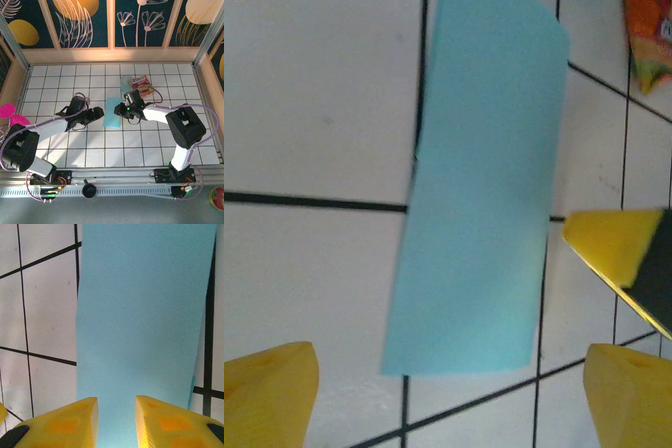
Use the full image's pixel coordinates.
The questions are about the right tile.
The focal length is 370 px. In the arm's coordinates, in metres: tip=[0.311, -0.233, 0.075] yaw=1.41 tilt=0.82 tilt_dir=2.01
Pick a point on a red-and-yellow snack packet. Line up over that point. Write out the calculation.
Red-and-yellow snack packet: at (667, 38)
Where the gripper would land: (336, 310)
Offset right in the image ≈ 0.251 m
Offset up in the image ≈ 0.169 m
Image right, in the arm's axes = (cos(yaw), sin(yaw)) = (cos(1.41), sin(1.41)) = (0.160, 0.987)
Image up, in the arm's axes = (-sin(yaw), cos(yaw)) = (-0.987, 0.160)
Move = offset right * image right + offset up * image up = 0.251 * (0.160, 0.987) + 0.169 * (-0.987, 0.160) = (-0.127, 0.275) m
New position = tip + move = (0.311, -0.233) + (-0.127, 0.275) = (0.184, 0.042) m
Distance to move = sqrt((-0.127)^2 + 0.275^2) = 0.303 m
Lined up before the move (within 0.02 m)? 0.303 >= 0.02, so no
